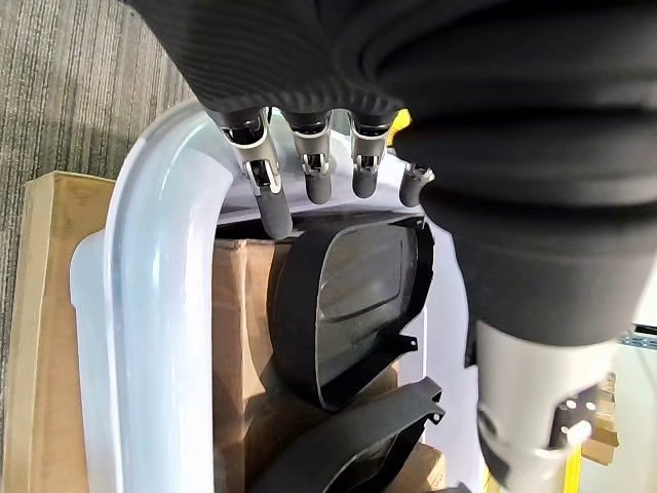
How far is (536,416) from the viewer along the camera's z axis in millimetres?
64

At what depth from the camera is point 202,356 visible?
118mm

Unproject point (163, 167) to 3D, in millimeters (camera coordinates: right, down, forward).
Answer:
(-59, -33, 112)

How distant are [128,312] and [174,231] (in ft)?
0.101

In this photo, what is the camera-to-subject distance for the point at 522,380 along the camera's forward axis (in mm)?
63

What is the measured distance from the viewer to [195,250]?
114mm

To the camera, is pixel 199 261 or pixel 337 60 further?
pixel 199 261

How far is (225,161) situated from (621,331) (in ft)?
0.401

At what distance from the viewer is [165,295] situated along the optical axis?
110mm

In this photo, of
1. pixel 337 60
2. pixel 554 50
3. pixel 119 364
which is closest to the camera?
pixel 554 50

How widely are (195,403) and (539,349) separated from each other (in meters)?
0.113

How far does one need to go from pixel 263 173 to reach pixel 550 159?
0.318 feet

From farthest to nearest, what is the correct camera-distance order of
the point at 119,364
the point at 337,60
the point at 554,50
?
the point at 119,364 → the point at 337,60 → the point at 554,50

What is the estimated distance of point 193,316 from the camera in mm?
113

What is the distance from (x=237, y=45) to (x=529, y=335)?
3.24 inches

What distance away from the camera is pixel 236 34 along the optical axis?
0.208 ft

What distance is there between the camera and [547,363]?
0.197 feet

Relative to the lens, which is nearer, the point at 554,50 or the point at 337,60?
the point at 554,50

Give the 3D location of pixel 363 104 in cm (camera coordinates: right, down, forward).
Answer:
(0.8, -4.3, 8.7)

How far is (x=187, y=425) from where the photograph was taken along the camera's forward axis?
0.117 m

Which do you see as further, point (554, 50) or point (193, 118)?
point (193, 118)

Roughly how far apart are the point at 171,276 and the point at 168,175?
0.114 feet

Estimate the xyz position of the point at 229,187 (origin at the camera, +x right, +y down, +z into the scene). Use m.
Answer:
(-0.042, -0.030, 0.127)
